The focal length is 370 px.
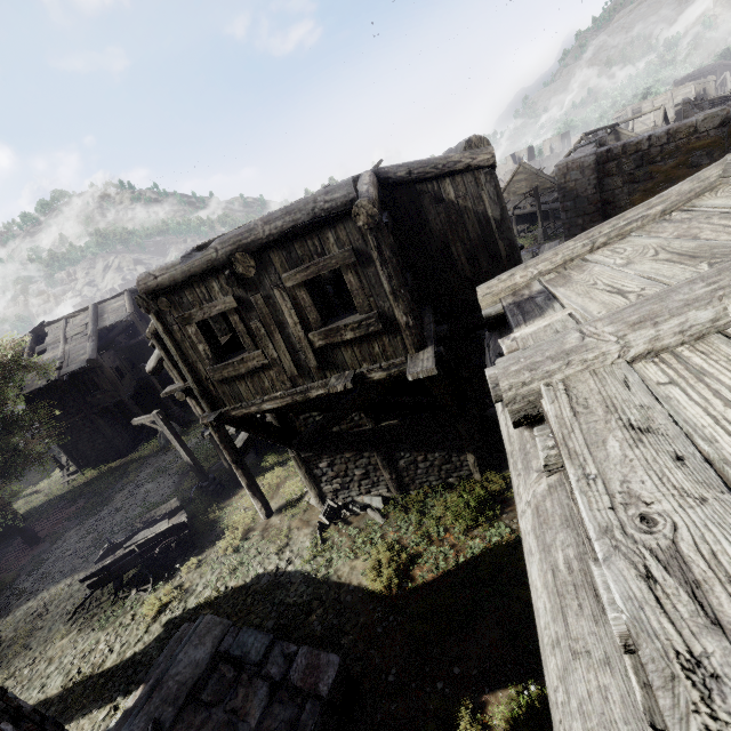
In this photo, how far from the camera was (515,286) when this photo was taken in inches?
152

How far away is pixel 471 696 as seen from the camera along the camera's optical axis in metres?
5.64

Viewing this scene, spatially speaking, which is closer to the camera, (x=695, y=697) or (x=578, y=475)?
(x=695, y=697)

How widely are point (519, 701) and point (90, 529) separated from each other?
64.3 ft

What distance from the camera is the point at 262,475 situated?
50.5 ft

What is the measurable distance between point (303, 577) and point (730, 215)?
10311 millimetres

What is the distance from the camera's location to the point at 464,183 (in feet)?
24.3

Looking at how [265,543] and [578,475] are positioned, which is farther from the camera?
[265,543]

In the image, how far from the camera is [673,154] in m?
11.9

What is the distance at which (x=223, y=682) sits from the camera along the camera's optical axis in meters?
6.41

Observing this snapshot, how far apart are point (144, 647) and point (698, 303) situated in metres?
13.0

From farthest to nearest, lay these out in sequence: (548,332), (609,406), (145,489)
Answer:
1. (145,489)
2. (548,332)
3. (609,406)

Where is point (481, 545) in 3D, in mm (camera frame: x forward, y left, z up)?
(8078, -2562, -3976)

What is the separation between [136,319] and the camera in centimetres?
2550

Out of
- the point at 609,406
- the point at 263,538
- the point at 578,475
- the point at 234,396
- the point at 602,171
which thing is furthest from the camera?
the point at 602,171

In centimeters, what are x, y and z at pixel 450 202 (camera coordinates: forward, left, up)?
(759, -177, 338)

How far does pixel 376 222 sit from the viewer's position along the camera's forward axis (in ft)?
18.7

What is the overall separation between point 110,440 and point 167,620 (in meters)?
18.9

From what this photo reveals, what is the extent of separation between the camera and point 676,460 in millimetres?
1221

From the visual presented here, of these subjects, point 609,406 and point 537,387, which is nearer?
point 609,406

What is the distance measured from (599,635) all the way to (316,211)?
5.86 m

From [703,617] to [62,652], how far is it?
51.1 feet

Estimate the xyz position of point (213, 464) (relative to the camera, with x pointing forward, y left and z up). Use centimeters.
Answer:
(1827, 762, -494)
